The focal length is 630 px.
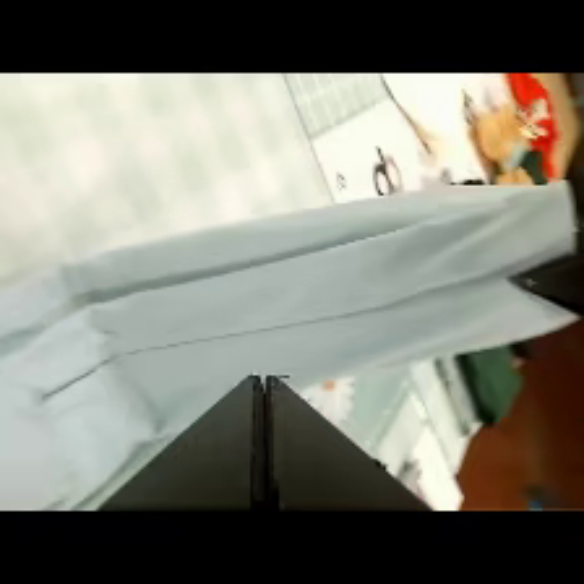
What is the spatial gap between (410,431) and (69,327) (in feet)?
1.828

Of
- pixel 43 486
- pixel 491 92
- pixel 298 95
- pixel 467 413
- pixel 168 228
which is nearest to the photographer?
pixel 43 486

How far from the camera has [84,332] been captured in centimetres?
46.2

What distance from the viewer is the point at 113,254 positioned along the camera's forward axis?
49.2cm

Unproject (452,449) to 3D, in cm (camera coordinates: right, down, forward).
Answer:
(28.0, 23.0, 97.1)

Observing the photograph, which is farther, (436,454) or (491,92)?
(491,92)

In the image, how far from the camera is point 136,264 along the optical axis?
19.90 inches

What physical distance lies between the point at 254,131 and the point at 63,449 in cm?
38.9

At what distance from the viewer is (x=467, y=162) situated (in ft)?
4.122

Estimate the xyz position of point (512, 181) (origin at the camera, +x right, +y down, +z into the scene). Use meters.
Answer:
(0.565, -0.284, 1.471)

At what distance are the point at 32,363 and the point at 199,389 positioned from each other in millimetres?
140

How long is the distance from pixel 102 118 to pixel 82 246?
0.108 metres

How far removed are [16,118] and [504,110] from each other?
1330mm

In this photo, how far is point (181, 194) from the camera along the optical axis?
565 millimetres

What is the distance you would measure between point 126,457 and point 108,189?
21.0 cm

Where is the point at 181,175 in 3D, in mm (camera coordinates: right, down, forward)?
(-82, -114, 568)

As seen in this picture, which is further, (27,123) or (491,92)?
(491,92)

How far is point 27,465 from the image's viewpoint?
1.360 ft

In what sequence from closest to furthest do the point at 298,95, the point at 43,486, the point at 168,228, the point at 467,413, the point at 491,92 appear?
the point at 43,486
the point at 168,228
the point at 298,95
the point at 467,413
the point at 491,92

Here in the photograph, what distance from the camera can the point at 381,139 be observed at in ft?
3.064

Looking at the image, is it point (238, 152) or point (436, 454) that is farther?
point (436, 454)

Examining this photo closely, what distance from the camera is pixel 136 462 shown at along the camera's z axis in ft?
1.593

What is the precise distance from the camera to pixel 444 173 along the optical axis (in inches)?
44.74
